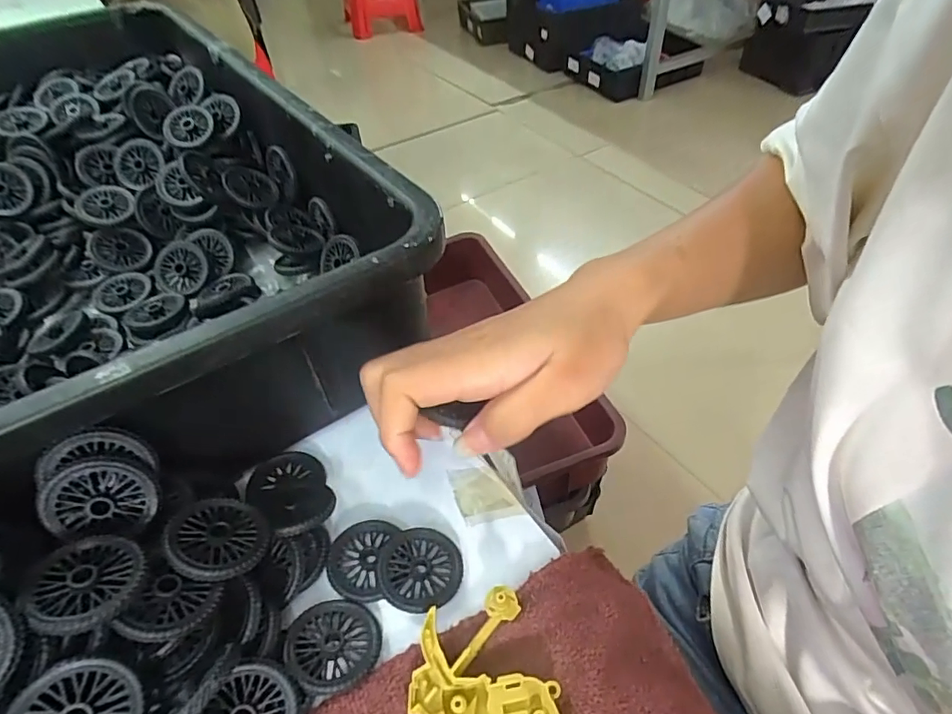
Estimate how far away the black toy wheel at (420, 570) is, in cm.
24.0
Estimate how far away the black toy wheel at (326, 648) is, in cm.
21.9
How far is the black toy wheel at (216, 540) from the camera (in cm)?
21.6
